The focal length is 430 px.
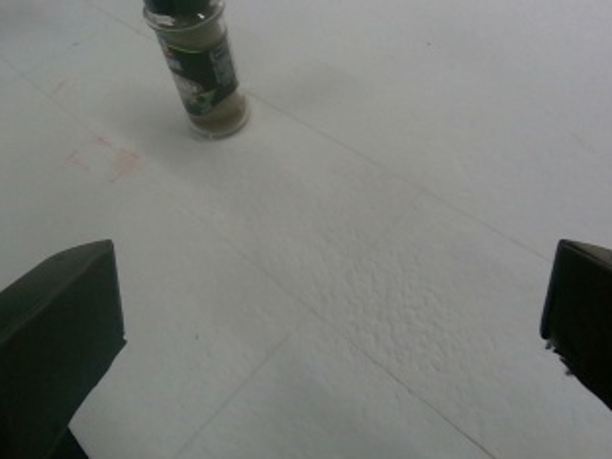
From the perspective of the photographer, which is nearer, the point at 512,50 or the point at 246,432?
the point at 246,432

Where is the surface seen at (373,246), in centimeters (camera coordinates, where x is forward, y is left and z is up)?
(21.8, -3.4, -0.8)

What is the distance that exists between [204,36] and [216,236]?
10.3 cm

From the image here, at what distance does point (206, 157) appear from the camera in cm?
26.1

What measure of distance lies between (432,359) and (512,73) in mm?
204

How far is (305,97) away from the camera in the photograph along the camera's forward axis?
0.285 m

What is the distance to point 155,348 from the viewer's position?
7.70 inches

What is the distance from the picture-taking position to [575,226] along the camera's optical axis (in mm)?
217

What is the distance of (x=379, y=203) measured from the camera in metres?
0.233

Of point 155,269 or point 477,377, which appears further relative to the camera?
point 155,269

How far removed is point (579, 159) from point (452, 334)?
13.1cm

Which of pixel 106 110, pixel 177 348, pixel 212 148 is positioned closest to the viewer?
pixel 177 348

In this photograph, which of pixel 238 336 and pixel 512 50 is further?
pixel 512 50

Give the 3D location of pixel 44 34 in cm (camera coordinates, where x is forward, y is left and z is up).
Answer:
(35.4, 22.4, 16.7)

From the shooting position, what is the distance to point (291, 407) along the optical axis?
0.178 metres

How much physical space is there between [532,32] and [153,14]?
0.258 metres

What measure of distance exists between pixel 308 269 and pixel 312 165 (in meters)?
0.069

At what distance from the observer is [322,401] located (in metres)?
0.178

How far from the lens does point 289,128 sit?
27.0 cm

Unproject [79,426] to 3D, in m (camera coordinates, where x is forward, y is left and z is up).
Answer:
(0.178, 0.097, -0.084)

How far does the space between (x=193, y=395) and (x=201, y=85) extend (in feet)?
0.527

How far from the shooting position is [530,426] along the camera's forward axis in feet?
0.553

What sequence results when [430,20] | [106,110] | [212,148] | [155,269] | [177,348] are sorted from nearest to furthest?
[177,348] < [155,269] < [212,148] < [106,110] < [430,20]
